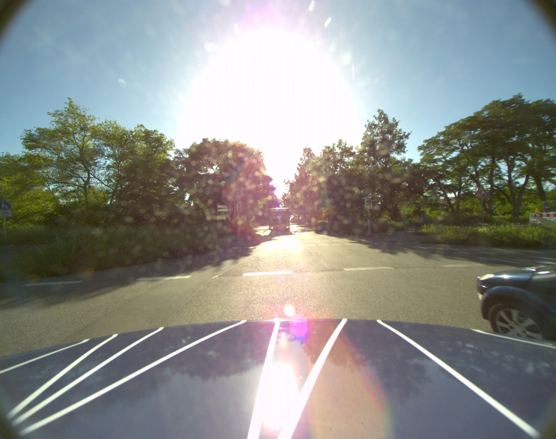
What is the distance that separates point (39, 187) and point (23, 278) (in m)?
19.4

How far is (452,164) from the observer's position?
28255mm

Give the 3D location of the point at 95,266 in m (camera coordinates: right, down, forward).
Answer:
(-6.59, 1.60, 7.02)

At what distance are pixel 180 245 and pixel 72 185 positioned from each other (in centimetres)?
1517

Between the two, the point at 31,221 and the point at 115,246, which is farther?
the point at 31,221

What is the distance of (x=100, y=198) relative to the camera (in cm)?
1921

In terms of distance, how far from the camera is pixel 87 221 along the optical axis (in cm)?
1797

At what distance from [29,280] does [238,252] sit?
6.94m

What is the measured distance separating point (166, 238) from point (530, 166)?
42.2m

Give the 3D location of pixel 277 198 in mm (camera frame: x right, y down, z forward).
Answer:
(-659, -8098, 68876)

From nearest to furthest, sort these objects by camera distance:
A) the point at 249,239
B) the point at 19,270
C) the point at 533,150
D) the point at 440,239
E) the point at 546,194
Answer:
the point at 19,270
the point at 440,239
the point at 249,239
the point at 533,150
the point at 546,194

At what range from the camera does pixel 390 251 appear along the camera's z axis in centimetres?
885

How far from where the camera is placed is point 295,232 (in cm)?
2276

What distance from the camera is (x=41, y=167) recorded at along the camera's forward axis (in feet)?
49.3

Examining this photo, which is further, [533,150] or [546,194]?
[546,194]

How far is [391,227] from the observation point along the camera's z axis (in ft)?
55.2

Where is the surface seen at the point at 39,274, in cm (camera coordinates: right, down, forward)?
(-771, 170, 627)

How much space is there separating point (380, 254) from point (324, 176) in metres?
16.4

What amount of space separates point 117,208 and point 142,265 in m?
17.4

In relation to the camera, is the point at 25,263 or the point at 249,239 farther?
the point at 249,239

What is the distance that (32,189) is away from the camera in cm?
1659

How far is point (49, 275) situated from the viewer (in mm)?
6282

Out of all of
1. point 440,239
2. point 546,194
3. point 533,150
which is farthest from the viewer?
point 546,194
